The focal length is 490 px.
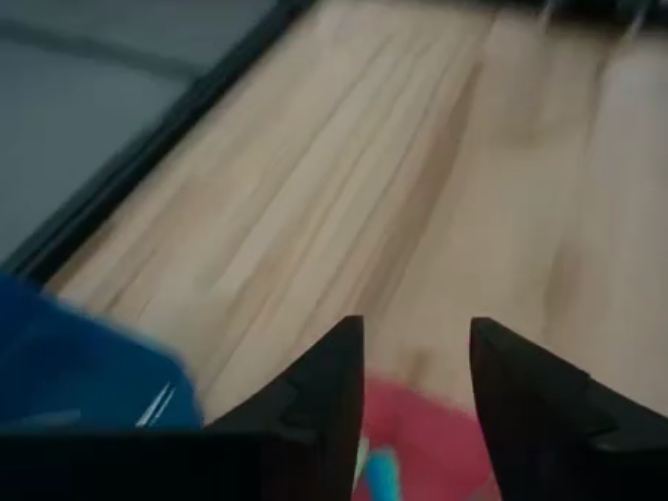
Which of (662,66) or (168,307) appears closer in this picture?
(168,307)

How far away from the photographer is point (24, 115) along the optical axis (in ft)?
6.774

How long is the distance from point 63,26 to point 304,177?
2.607 metres

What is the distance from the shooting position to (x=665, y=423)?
2.28 inches

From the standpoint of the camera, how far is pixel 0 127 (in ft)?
6.652

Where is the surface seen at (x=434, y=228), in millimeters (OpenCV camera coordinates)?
(87, -19, 414)

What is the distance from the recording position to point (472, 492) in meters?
0.283

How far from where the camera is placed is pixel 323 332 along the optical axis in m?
0.364

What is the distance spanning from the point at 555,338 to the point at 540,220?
115 mm

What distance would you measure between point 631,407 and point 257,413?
0.051 meters

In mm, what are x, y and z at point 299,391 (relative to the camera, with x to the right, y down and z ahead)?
(-5, 20, 69)

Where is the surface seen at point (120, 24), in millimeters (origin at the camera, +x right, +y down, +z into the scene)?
(-1028, -1093, 2469)

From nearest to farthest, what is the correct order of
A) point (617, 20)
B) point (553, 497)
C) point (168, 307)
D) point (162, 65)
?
point (553, 497)
point (168, 307)
point (617, 20)
point (162, 65)

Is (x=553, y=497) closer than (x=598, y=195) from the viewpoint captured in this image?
Yes

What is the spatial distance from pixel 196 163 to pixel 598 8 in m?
0.528

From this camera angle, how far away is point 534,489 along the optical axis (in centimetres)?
7.1

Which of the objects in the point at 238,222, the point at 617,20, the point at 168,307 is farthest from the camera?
the point at 617,20

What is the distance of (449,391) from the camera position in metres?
0.324

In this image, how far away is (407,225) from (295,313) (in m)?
0.124

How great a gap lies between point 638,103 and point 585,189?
15.4 cm

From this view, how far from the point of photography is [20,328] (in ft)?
1.252

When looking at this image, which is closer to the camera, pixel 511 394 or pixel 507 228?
pixel 511 394

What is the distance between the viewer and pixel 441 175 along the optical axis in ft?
1.481
